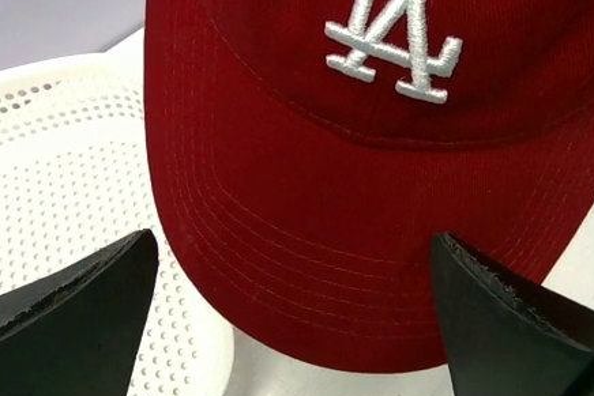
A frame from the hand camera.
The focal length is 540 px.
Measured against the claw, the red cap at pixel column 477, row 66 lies right.
